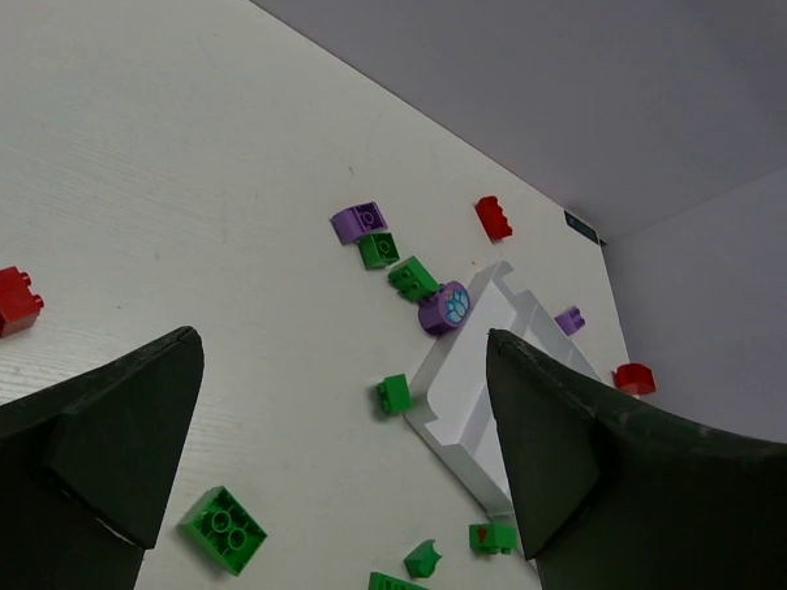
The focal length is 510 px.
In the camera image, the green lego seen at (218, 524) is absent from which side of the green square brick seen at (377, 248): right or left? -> Right
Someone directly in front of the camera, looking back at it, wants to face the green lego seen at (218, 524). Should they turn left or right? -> Right
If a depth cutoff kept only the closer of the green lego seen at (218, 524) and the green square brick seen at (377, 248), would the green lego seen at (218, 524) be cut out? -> No
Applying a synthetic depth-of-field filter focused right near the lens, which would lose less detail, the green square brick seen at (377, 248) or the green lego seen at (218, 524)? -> The green lego
